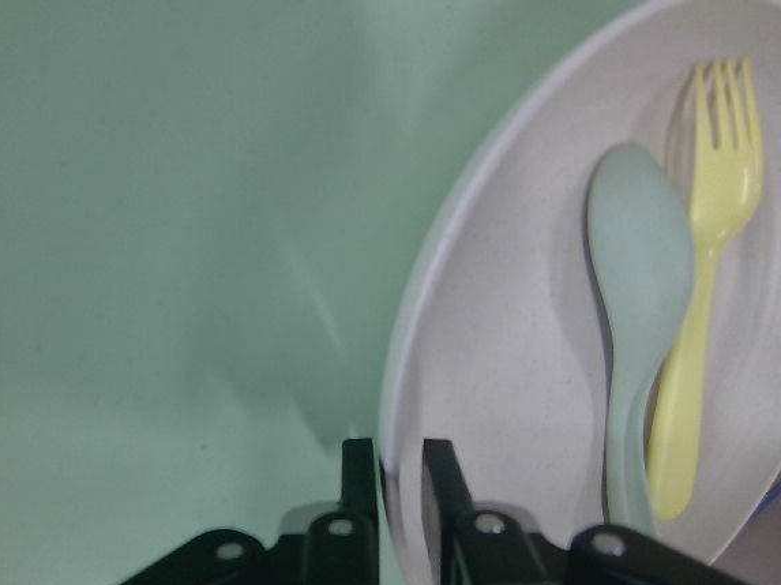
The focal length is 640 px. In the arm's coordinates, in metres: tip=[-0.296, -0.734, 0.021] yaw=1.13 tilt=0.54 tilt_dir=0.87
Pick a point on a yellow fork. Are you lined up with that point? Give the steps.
Yellow fork: at (728, 143)
Where the gripper would land: (401, 479)
Error right in the picture ≈ 0.115 m
Error up in the picture ≈ 0.075 m
Picture right, in the arm's axes = (cos(yaw), sin(yaw)) = (cos(1.13), sin(1.13)) = (0.427, 0.904)
Picture up, in the arm's axes = (-sin(yaw), cos(yaw)) = (-0.904, 0.427)
Move = error right × picture right + error up × picture up = 0.115 × (0.427, 0.904) + 0.075 × (-0.904, 0.427) = (-0.019, 0.136) m
New position = tip + move = (-0.296, -0.734) + (-0.019, 0.136) = (-0.315, -0.598) m
Distance to move = √((-0.019)² + 0.136²) = 0.137 m
Lined up (within 0.02 m)? 0.137 ≥ 0.02, so no
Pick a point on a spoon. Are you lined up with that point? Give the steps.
Spoon: at (639, 239)
Where the gripper would land: (401, 479)
Error right in the picture ≈ 0.087 m
Error up in the picture ≈ 0.050 m
Picture right, in the arm's axes = (cos(yaw), sin(yaw)) = (cos(1.13), sin(1.13)) = (0.427, 0.904)
Picture up, in the arm's axes = (-sin(yaw), cos(yaw)) = (-0.904, 0.427)
Move = error right × picture right + error up × picture up = 0.087 × (0.427, 0.904) + 0.050 × (-0.904, 0.427) = (-0.008, 0.100) m
New position = tip + move = (-0.296, -0.734) + (-0.008, 0.100) = (-0.304, -0.634) m
Distance to move = √((-0.008)² + 0.100²) = 0.100 m
Lined up (within 0.02 m)? 0.100 ≥ 0.02, so no
